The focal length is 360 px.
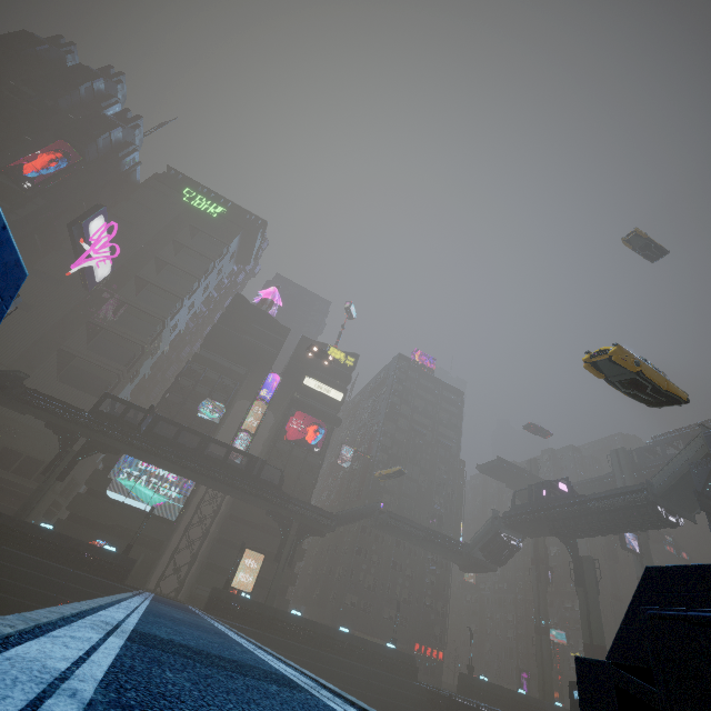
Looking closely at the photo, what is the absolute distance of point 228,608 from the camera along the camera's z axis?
34.7 metres

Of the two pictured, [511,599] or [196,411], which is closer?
[196,411]

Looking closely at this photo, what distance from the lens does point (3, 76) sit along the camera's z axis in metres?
72.3

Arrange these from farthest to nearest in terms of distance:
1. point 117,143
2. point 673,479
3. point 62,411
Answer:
point 117,143 → point 62,411 → point 673,479

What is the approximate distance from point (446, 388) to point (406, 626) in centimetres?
4337

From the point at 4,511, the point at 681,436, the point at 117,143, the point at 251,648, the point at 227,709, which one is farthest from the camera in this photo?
the point at 117,143

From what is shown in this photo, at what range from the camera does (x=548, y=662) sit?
4806 cm

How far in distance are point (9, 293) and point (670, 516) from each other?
4397 centimetres

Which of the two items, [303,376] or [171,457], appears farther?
[303,376]

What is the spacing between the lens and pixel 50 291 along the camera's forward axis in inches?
2224

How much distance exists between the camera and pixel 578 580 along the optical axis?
126 ft

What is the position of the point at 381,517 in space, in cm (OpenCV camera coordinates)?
(346, 2144, 4716)

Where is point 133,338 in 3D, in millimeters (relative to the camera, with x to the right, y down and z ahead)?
(-36374, -2826, 58344)

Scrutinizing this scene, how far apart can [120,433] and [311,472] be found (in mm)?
27693

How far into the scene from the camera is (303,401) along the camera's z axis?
60281mm

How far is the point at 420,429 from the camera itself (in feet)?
221

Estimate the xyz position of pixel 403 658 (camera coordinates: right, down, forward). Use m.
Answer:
(5.29, 33.13, 38.91)

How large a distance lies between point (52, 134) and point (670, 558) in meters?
144

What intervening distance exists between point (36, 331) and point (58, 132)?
43592 mm

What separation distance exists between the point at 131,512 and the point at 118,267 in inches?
1696

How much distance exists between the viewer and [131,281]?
63.2 m

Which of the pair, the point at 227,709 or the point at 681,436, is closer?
the point at 227,709

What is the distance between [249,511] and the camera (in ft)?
160
